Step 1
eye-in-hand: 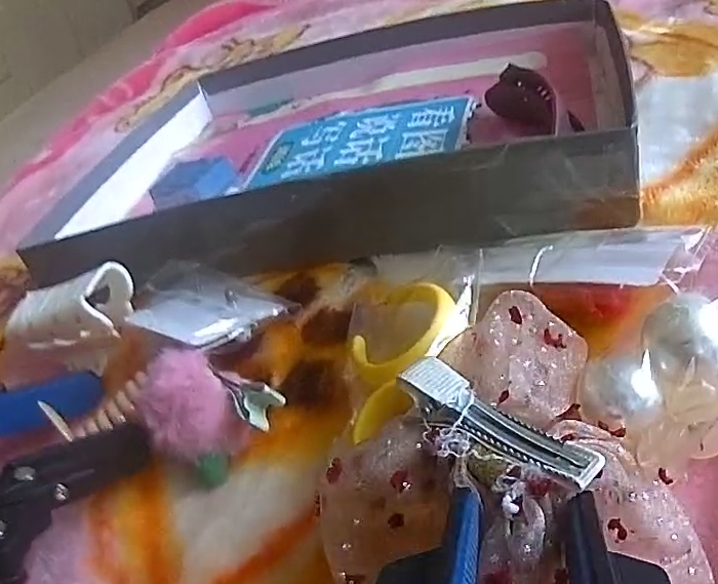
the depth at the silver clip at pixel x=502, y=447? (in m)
0.12 m
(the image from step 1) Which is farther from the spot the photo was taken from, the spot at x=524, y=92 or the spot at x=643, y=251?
The spot at x=524, y=92
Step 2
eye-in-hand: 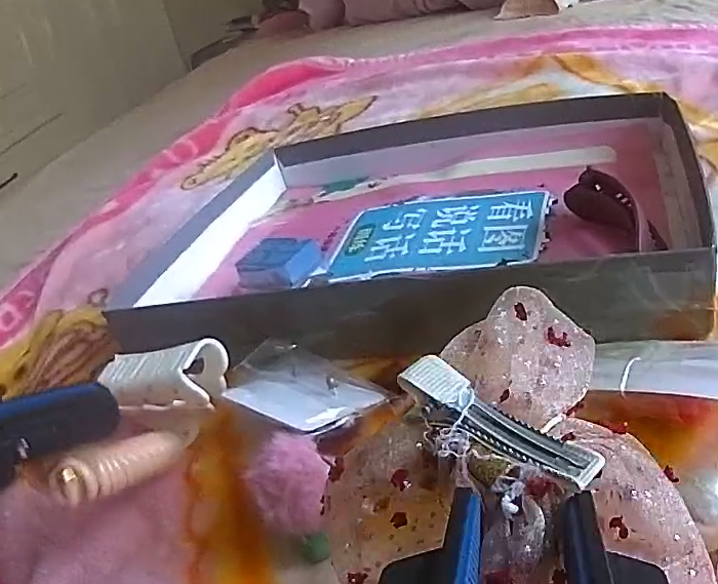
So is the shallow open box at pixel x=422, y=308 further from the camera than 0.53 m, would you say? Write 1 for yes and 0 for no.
0
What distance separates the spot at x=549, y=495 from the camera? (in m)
0.11 m
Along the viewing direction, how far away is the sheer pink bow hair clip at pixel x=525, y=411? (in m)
0.13 m
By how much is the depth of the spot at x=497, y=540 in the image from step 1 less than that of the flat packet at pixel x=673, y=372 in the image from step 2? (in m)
0.07 m
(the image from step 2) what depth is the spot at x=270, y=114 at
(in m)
0.78 m
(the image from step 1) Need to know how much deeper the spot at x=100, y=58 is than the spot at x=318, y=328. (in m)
1.16 m
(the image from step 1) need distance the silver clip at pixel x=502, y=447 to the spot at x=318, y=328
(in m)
0.12 m
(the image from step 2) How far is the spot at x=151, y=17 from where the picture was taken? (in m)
2.85 m
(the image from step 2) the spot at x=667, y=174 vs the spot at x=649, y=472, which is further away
The spot at x=667, y=174
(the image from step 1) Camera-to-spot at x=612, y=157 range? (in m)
0.20 m
